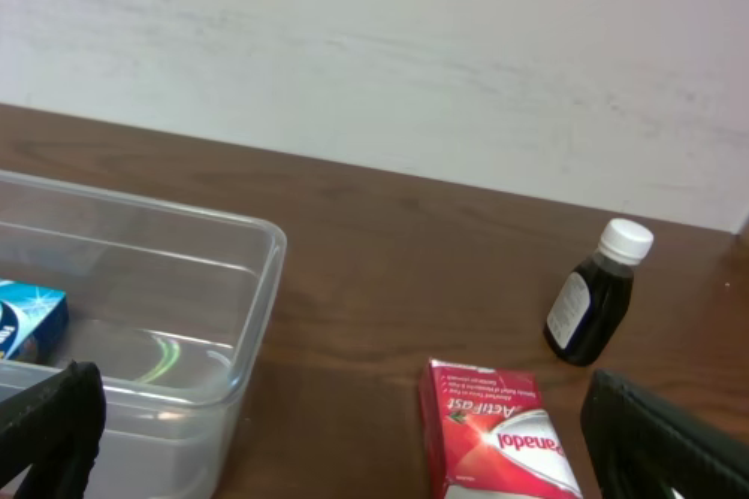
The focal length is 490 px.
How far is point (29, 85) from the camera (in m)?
0.575
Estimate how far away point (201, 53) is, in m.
0.550
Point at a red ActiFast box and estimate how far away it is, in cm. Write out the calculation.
Position in the image: (494, 448)
Edges: (425, 429), (553, 429)
Span in pixels = 553 - 425 = 128 px
Real span ≈ 6.9 cm
Depth = focal length × real span / span in pixels = 490 × 6.9 / 128 = 26.4 cm
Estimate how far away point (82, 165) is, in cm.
49.4
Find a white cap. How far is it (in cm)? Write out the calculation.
Position in the image: (627, 236)
Edges: (616, 261), (634, 223)
Span in pixels = √((634 - 616)² + (261 - 223)²) = 42 px
Real span ≈ 2.9 cm
Depth = focal length × real span / span in pixels = 490 × 2.9 / 42 = 33.8 cm
